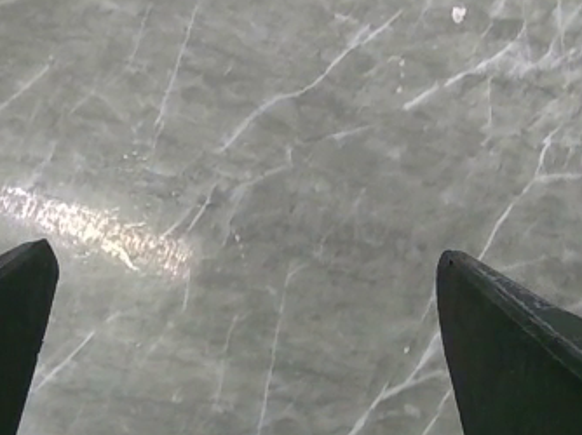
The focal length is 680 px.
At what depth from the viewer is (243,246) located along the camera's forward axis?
1.104ft

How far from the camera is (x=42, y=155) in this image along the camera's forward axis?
32.1 cm

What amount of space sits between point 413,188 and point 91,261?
0.17 m

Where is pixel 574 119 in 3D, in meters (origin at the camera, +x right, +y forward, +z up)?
(0.162, 0.391, 0.057)

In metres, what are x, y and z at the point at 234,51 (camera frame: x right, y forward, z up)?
(-0.030, 0.351, 0.087)

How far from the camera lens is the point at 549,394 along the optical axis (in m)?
0.09

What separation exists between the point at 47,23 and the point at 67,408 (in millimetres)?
185

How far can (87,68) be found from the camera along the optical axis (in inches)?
13.09

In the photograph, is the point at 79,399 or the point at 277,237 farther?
the point at 277,237

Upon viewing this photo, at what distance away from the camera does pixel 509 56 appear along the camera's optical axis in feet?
1.27

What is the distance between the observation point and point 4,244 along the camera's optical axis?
311 mm

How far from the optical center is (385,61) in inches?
14.56

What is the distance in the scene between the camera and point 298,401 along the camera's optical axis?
0.33 metres

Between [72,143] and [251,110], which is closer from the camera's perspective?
[72,143]

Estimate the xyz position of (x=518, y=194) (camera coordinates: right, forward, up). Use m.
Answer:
(0.124, 0.376, 0.013)

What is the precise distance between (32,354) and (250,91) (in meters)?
0.23

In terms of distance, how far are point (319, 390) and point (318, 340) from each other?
0.078 feet

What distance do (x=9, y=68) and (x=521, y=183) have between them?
27.4 centimetres

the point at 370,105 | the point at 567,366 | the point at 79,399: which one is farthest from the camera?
the point at 370,105

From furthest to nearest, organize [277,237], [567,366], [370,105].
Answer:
1. [370,105]
2. [277,237]
3. [567,366]

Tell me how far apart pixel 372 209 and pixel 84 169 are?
0.14m

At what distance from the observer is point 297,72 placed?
357mm

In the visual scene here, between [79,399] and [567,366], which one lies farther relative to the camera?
[79,399]
